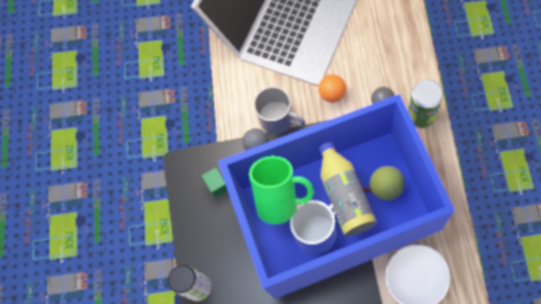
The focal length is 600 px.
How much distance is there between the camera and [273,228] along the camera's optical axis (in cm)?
128.8

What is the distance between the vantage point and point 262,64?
1.42m

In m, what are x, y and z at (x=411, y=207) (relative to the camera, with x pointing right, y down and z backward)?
(0.306, 0.120, -1.262)

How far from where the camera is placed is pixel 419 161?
45.62 inches

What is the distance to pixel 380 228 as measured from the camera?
125.6cm

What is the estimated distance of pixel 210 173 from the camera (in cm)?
130.5

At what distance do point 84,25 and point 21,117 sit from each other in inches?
17.18

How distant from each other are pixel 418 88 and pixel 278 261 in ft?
1.53

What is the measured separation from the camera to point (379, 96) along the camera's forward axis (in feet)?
4.29

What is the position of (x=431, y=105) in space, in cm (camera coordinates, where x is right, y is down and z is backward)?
(33.5, -9.7, -121.3)

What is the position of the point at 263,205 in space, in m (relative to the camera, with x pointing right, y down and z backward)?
(-0.009, 0.099, -1.127)

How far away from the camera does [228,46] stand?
1.40 meters

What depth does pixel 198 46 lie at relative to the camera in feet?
8.08

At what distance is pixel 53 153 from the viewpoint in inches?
93.61
